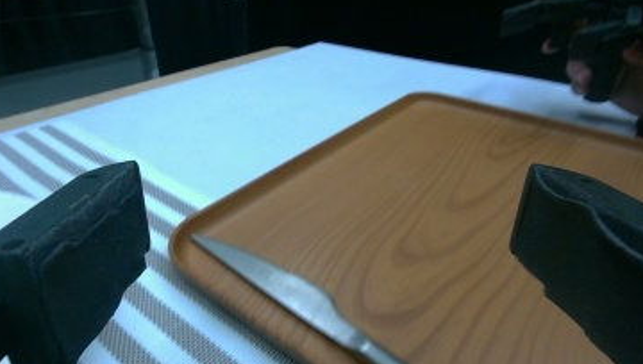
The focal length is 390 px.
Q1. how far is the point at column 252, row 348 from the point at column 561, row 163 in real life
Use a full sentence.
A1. The straight-line distance between the point at column 561, row 163 and the point at column 252, row 348 is 32.0 cm.

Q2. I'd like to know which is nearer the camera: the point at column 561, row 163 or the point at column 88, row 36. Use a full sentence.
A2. Of the point at column 561, row 163 and the point at column 88, row 36, the lower depth value goes to the point at column 561, row 163.

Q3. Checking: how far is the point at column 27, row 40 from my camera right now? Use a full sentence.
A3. From where the picture was taken, the point at column 27, row 40 is about 139.4 cm away.

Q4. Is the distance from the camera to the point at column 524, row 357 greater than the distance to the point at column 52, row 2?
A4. no

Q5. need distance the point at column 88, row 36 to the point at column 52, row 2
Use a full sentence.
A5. The estimated distance from the point at column 52, row 2 to the point at column 88, row 36 is 16.3 cm.

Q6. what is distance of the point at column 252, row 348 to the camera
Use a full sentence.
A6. The point at column 252, row 348 sits 18.1 cm from the camera.

